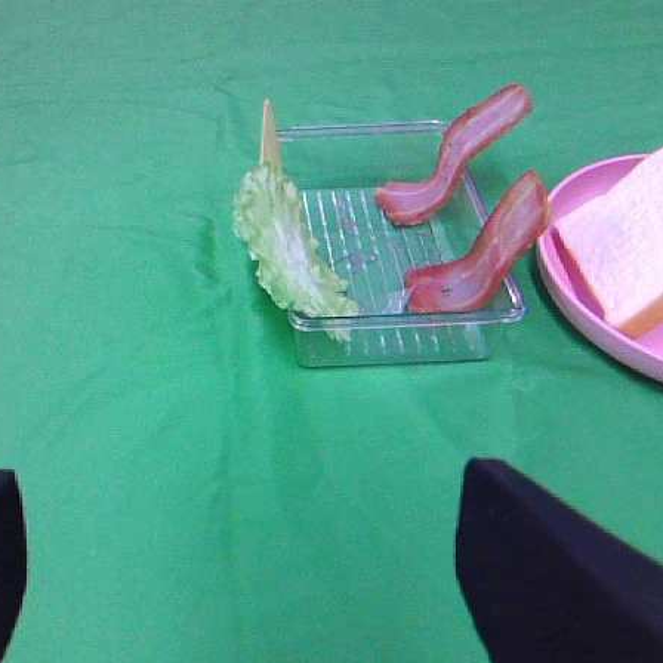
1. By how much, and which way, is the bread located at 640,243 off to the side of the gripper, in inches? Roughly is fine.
10 inches to the right
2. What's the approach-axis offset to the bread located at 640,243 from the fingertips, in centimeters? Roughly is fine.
36 centimeters
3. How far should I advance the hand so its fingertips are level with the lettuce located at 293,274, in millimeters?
304 millimeters
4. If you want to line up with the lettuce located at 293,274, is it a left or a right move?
right
